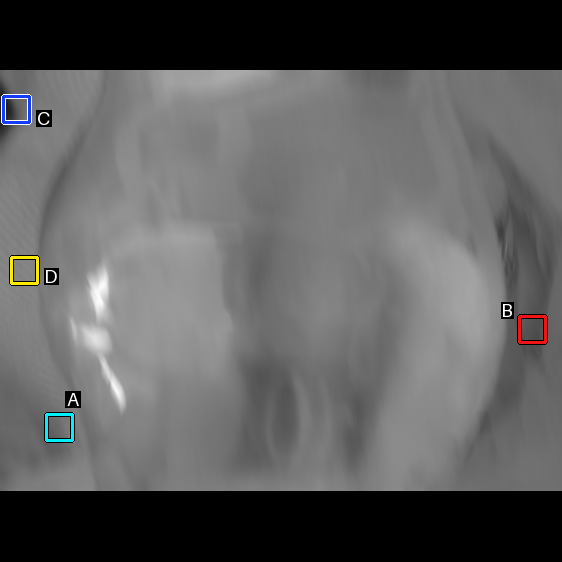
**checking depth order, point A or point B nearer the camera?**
Point A.

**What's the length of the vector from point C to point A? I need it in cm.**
Roughly 12.7 centimetres.

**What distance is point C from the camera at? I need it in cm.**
Roughly 15.5 centimetres.

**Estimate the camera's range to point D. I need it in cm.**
Roughly 20.8 centimetres.

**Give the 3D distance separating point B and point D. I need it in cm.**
Roughly 29.7 centimetres.

